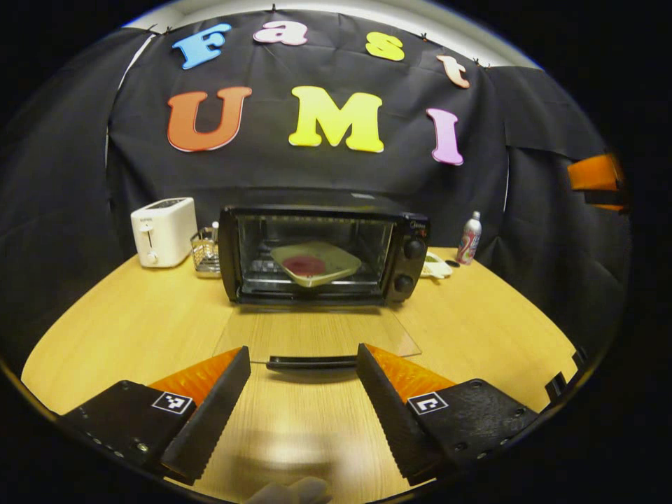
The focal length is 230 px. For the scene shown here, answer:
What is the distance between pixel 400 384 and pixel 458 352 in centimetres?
27.6

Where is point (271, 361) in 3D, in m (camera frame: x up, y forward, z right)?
(-0.136, 0.209, -0.066)

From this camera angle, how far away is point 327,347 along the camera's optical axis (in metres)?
0.285

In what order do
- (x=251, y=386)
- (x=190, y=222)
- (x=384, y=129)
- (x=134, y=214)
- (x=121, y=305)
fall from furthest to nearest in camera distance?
(x=384, y=129), (x=190, y=222), (x=134, y=214), (x=121, y=305), (x=251, y=386)

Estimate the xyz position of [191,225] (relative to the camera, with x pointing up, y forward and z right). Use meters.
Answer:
(0.085, 0.501, -0.380)

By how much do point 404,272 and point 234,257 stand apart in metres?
0.268

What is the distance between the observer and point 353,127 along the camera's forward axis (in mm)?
650

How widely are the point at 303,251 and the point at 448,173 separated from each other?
0.699 metres

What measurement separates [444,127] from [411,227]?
2.365 ft

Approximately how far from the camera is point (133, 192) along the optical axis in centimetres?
49.6

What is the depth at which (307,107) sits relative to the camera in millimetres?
596

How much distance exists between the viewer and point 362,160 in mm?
682

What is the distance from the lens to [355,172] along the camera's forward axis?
687mm

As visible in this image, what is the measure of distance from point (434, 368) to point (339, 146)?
70.8 cm

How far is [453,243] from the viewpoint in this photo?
865 millimetres

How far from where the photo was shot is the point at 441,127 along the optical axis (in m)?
0.688

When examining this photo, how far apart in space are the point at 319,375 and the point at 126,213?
2.685 ft

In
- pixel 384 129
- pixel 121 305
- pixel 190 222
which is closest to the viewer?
pixel 121 305

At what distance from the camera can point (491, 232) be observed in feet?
2.893

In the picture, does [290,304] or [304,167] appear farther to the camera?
[304,167]

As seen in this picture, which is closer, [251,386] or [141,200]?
[251,386]

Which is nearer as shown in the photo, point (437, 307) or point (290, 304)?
point (290, 304)

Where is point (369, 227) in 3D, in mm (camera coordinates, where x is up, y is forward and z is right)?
(54, 434, 66)
